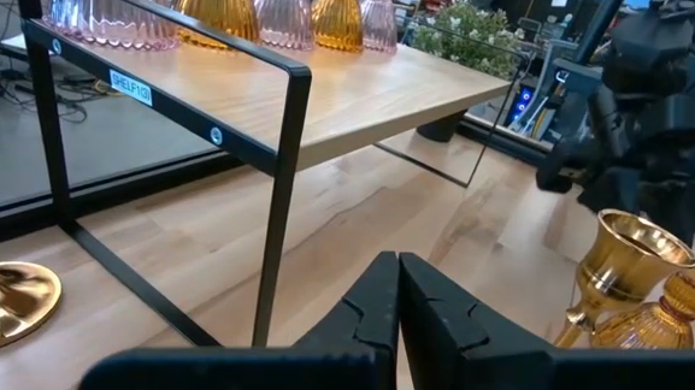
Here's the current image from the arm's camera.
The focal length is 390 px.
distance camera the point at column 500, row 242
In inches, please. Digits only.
12.7
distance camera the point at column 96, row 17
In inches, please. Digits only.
8.3
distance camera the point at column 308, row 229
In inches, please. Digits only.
11.9
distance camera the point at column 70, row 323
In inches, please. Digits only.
8.2
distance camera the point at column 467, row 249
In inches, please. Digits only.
12.1
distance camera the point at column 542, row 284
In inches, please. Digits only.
11.3
